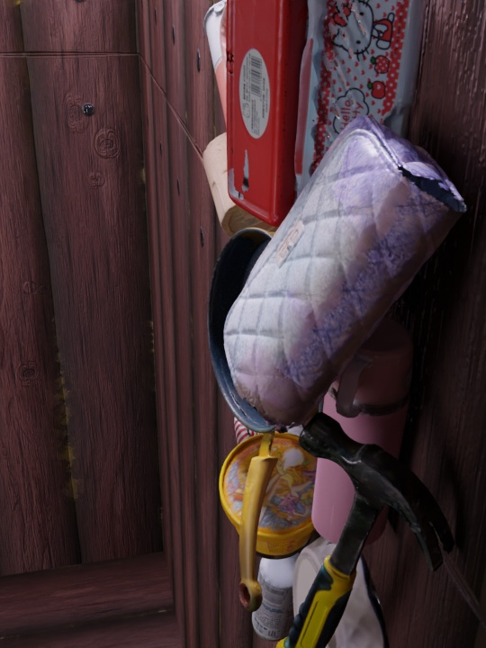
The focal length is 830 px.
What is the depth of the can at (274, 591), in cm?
105.8
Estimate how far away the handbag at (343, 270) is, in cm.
56.2
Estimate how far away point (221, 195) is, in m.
0.943
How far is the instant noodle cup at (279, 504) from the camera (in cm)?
90.0
